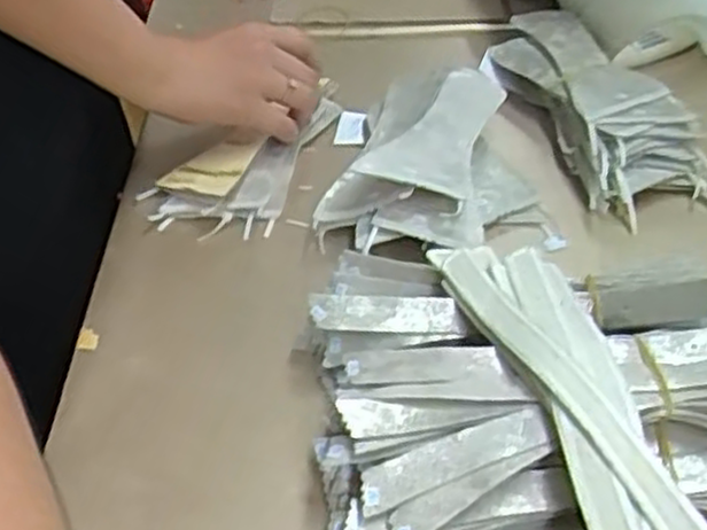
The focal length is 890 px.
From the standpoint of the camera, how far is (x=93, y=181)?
0.579 meters

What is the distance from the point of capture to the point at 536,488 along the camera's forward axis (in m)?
0.369

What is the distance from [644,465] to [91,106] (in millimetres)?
378

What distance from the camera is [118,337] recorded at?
0.482 metres

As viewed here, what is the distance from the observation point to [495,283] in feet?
1.442

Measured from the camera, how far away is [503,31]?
72.3 cm

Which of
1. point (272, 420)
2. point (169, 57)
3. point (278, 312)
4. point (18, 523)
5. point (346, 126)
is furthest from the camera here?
point (346, 126)

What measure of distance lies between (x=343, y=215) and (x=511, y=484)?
221 millimetres

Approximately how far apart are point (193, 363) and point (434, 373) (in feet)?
0.438

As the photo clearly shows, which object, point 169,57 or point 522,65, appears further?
point 522,65

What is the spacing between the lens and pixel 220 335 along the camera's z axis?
19.05 inches

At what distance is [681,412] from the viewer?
0.379 meters

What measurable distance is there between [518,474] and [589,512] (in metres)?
0.034

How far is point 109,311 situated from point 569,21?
1.319ft

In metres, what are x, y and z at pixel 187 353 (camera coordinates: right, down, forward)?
(-0.088, 0.047, 0.472)

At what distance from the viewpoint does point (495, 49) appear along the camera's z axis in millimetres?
673

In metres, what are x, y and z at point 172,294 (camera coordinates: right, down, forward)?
(-0.105, 0.017, 0.517)

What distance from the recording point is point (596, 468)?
0.352 m

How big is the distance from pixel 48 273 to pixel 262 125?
170 mm

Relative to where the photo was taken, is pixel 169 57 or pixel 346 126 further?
pixel 346 126

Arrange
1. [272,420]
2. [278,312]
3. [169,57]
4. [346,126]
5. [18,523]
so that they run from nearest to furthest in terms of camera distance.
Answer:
[18,523] → [272,420] → [278,312] → [169,57] → [346,126]

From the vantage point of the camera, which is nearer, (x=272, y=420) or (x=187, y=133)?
(x=272, y=420)

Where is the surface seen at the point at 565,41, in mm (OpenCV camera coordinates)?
(153, -162, 647)
